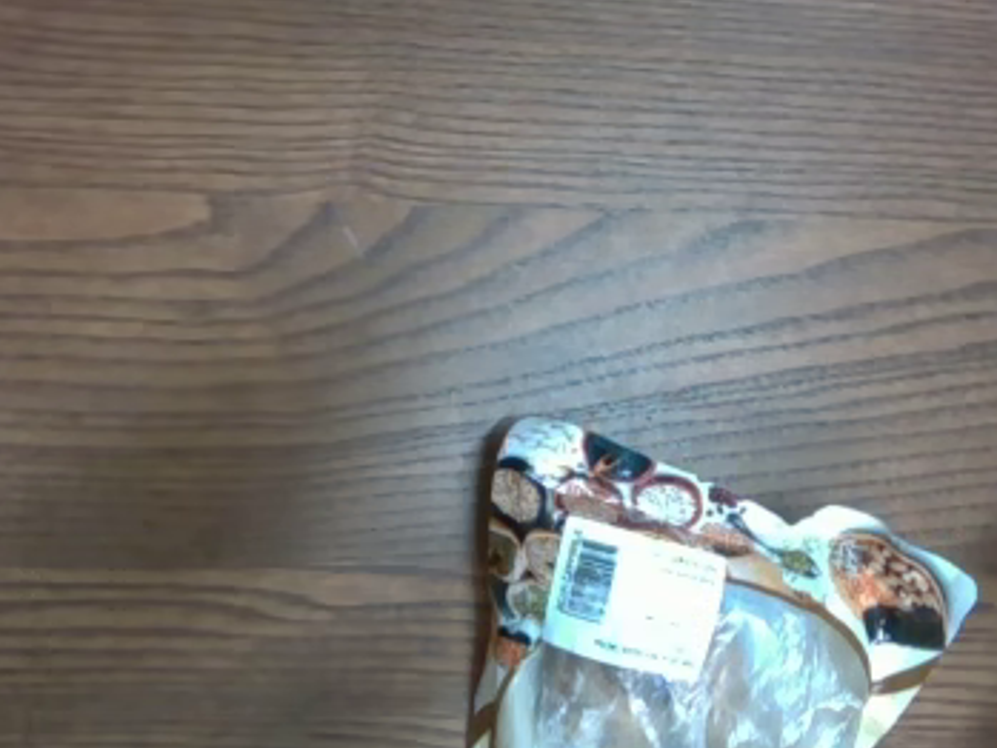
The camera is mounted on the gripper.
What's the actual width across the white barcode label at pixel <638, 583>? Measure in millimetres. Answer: 48mm
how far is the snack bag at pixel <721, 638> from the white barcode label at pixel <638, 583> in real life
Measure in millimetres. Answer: 29mm
